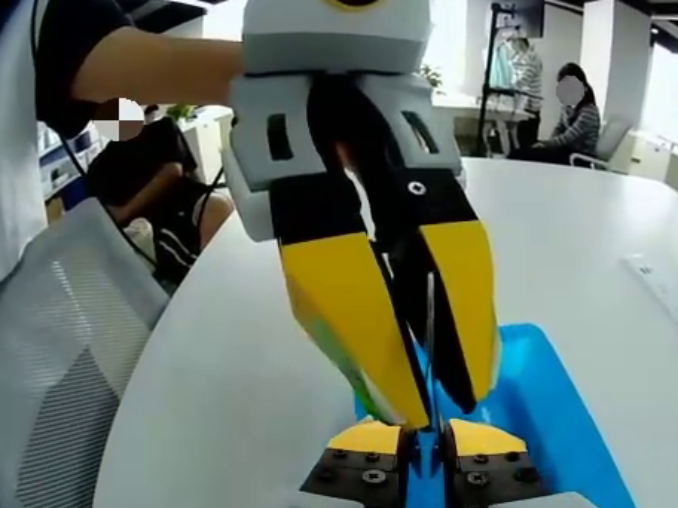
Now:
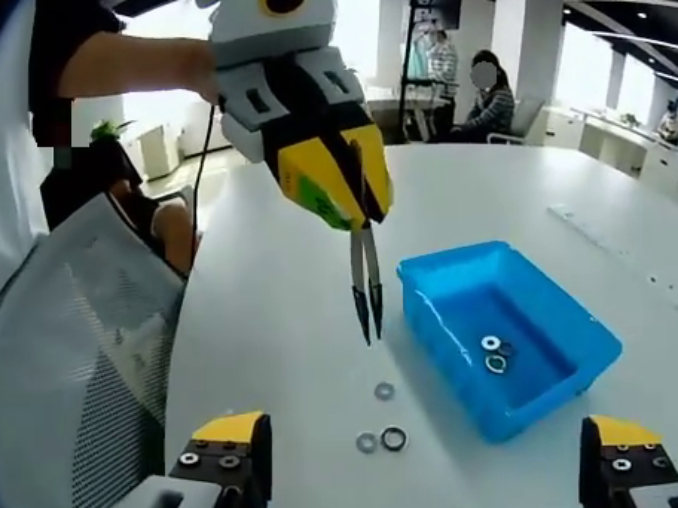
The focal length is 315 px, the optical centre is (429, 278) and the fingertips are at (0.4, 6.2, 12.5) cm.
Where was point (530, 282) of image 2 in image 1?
[555, 394]
